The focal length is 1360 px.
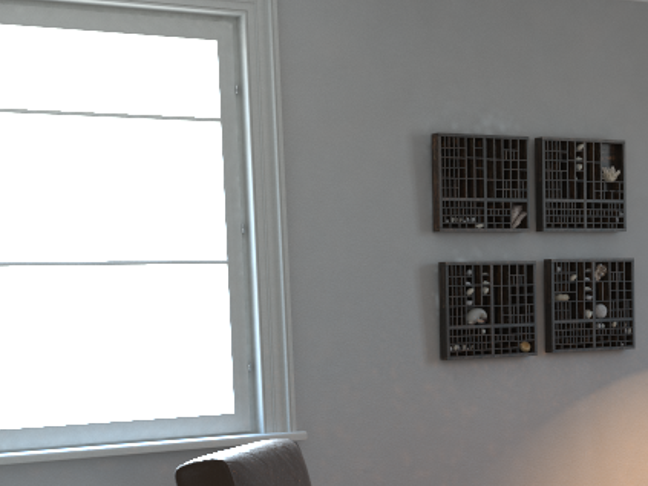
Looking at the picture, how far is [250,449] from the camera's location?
13.9ft

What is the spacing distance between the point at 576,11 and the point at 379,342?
72.1 inches

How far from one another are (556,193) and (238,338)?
162cm

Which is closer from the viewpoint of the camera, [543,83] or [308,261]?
[308,261]

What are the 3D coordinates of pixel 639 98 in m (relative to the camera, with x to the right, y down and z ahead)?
(1.47, -0.67, 6.35)

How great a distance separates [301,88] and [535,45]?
1198mm

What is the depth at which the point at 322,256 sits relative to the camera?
5.52 meters

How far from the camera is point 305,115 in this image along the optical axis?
5546mm

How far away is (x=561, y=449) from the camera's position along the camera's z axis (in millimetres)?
5982

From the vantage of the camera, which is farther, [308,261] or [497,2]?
[497,2]

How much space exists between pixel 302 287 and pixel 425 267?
584 mm

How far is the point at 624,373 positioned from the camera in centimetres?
618

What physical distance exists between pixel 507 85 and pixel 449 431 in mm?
1545

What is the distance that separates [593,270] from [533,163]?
55 cm

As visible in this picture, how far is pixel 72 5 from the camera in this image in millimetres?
5210

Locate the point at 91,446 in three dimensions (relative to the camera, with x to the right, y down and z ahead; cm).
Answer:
(-86, 75, 501)

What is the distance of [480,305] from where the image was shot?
5767 millimetres

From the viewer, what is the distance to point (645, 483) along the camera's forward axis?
6.18m

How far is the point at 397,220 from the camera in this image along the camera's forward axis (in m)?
5.70

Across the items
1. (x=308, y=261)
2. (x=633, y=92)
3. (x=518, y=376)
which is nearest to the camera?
(x=308, y=261)

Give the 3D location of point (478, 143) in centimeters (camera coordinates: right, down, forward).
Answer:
(67, -43, 587)

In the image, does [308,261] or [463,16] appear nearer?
[308,261]

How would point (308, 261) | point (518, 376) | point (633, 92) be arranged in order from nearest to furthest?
point (308, 261) → point (518, 376) → point (633, 92)
